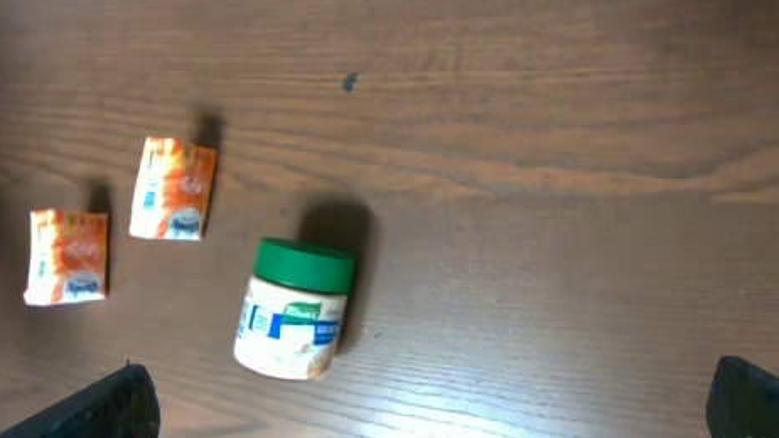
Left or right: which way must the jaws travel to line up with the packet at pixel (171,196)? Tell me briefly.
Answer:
Looks like left.
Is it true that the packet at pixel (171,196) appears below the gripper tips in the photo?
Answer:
No.
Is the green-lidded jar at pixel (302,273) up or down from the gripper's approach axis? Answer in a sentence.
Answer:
Go down.
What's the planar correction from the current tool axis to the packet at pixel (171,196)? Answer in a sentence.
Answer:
Move 18.8 centimetres to the left and 8.7 centimetres down.
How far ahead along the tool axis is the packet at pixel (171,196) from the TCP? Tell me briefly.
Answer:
29.7 centimetres.
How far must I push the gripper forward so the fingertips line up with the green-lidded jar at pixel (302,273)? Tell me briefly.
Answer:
22.8 centimetres ahead.
